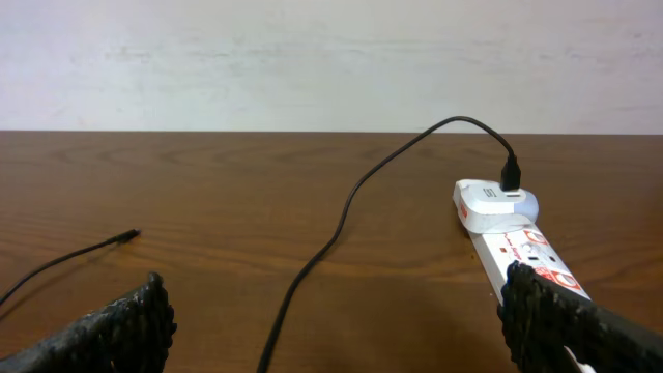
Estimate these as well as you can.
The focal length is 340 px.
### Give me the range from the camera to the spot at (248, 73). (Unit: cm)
roughly 57.9 cm

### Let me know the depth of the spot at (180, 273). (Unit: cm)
roughly 32.9 cm

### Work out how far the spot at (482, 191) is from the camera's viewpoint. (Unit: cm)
roughly 33.9 cm

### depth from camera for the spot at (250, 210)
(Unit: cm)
roughly 41.3 cm

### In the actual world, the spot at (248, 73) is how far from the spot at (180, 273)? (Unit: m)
roughly 0.375 m

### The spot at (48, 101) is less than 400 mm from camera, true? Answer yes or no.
no

